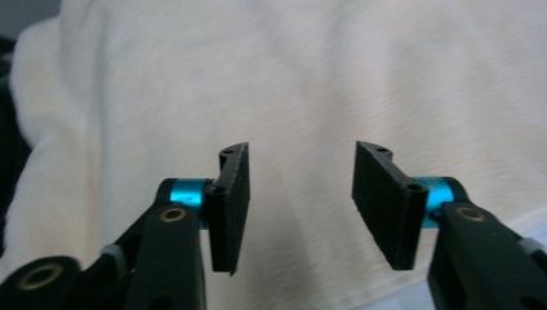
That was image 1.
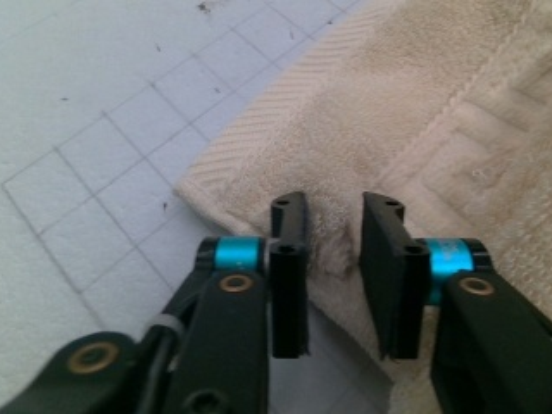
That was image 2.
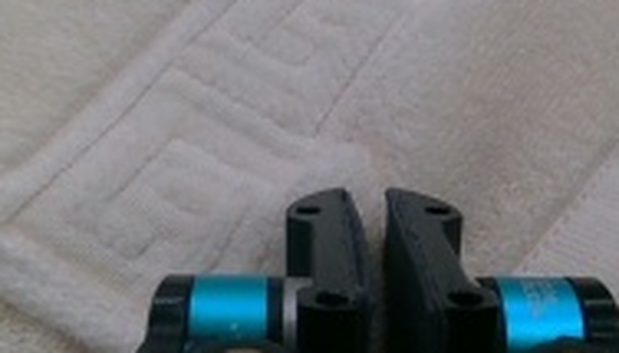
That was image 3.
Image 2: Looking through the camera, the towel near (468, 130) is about 11.3 cm away.
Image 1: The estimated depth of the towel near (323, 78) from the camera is 18.3 cm.
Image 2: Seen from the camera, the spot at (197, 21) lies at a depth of 15.1 cm.
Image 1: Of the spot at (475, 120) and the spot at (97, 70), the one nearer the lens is the spot at (475, 120).
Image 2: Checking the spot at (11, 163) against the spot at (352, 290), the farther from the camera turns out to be the spot at (11, 163).
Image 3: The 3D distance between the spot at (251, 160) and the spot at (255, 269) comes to 3.4 cm.
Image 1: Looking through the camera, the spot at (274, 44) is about 20.3 cm away.
